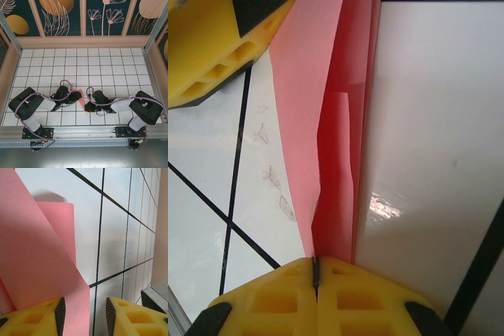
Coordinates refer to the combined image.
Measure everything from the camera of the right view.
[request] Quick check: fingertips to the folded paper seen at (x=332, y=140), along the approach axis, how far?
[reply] 1.0 cm.
